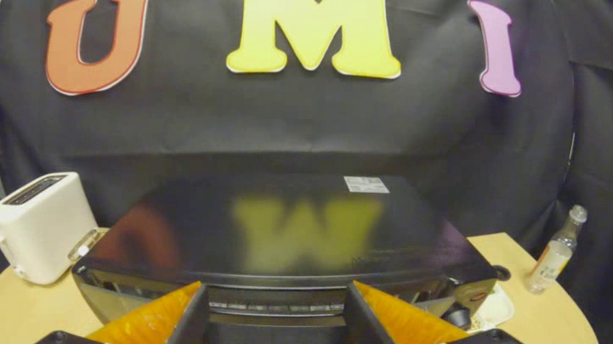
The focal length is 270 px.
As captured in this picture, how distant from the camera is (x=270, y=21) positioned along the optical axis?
0.45 metres

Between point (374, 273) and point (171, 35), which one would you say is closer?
point (374, 273)

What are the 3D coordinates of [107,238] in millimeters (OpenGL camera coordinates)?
(-163, -62, -176)

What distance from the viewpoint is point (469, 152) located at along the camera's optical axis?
0.57 meters

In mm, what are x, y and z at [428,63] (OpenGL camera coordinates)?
(268, 268, -500)

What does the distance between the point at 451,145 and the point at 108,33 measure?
0.80 metres

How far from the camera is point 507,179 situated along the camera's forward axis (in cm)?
61.1

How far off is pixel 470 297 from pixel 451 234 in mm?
74

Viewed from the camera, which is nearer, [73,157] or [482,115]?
[73,157]

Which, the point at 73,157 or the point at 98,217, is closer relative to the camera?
the point at 73,157

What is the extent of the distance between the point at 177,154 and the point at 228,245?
14.45 inches

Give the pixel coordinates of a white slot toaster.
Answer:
(37, 227)

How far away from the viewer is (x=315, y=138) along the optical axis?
52.0cm

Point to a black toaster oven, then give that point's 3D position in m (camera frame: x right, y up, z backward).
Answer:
(280,227), at (-0.021, -0.052, -0.222)

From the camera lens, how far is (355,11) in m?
0.46

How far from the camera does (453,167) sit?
0.58 m

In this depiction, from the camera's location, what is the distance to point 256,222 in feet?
0.74

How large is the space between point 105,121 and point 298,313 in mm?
544

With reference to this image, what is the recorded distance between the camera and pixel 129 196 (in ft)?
1.62

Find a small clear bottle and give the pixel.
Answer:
[556,252]
